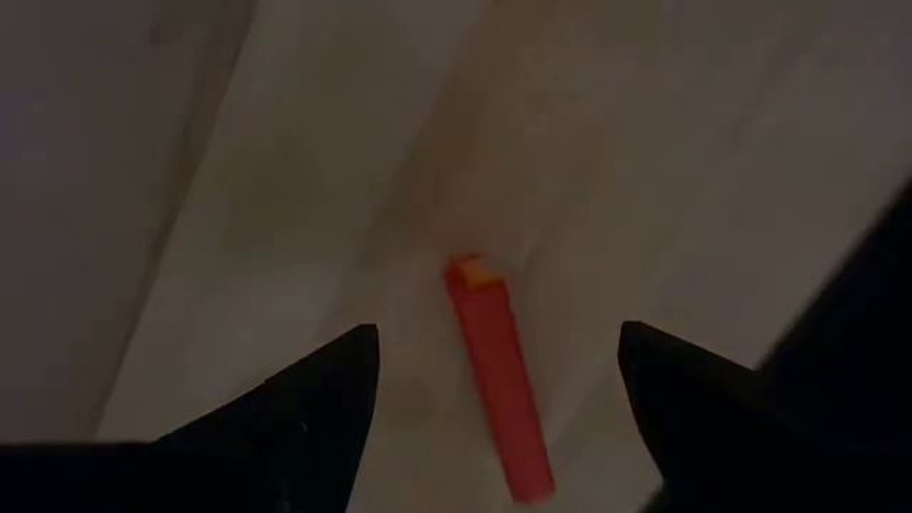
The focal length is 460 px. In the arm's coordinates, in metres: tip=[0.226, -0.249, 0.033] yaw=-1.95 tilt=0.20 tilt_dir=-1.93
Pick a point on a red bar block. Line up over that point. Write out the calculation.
Red bar block: at (500, 382)
Going straight down, the gripper lands at: (493, 325)
Offset right in the image ≈ 0.002 m
Offset up in the image ≈ -0.016 m
Image right, in the arm's axes = (cos(yaw), sin(yaw)) = (cos(-1.95), sin(-1.95)) = (-0.370, -0.929)
Image up, in the arm's axes = (-sin(yaw), cos(yaw)) = (0.929, -0.370)
Move = offset right × image right + offset up × image up = 0.002 × (-0.370, -0.929) + (-0.016) × (0.929, -0.370) = (-0.016, 0.004) m
Target = tip + move = (0.226, -0.249) + (-0.016, 0.004) = (0.210, -0.245) m
Distance to move = √((-0.016)² + 0.004²) = 0.016 m
Already lined up (within 0.02 m)? 0.016 < 0.02, so yes
